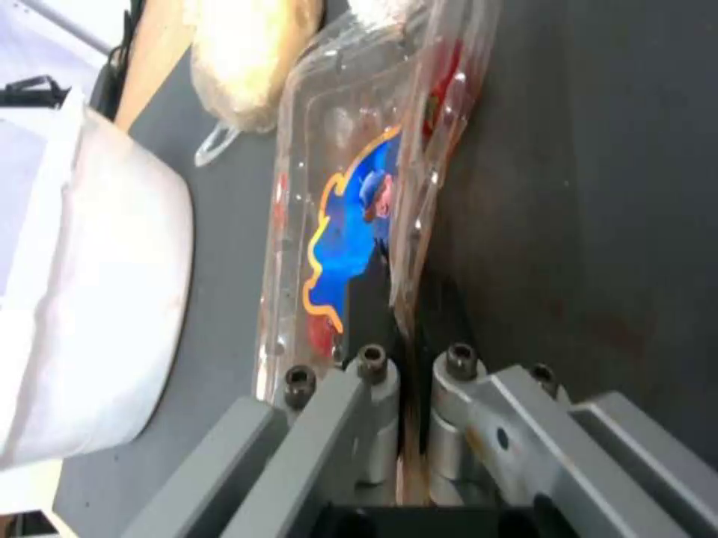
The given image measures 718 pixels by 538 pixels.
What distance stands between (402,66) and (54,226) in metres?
0.203

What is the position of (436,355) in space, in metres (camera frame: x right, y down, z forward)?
(0.020, 0.017, 0.097)

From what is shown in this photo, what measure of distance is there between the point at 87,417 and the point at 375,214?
0.224 metres

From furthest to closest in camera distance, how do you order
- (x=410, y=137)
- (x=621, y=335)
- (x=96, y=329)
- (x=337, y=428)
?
(x=96, y=329), (x=410, y=137), (x=621, y=335), (x=337, y=428)

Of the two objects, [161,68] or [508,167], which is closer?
[508,167]

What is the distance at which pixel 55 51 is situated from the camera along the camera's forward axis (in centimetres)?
75.9

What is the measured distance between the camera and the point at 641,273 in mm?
97

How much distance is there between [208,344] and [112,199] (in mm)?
95

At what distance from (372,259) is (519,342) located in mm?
51

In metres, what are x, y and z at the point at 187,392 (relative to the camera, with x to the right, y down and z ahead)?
(-0.120, 0.064, 0.254)

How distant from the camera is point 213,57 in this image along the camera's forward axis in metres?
0.200

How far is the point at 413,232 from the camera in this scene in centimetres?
11.6

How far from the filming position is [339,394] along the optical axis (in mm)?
79

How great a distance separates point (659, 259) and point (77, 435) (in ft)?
1.023

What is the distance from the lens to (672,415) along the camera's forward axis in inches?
3.47

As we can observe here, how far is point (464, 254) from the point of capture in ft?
0.433

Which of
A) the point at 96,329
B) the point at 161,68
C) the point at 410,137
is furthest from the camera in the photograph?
the point at 161,68

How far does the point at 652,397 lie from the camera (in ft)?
0.298

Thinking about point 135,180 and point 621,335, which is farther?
point 135,180

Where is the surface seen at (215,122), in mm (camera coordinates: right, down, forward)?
(-119, -92, 298)

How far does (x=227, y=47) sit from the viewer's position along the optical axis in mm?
193

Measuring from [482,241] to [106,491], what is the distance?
367 mm

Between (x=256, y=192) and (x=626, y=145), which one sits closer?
(x=626, y=145)
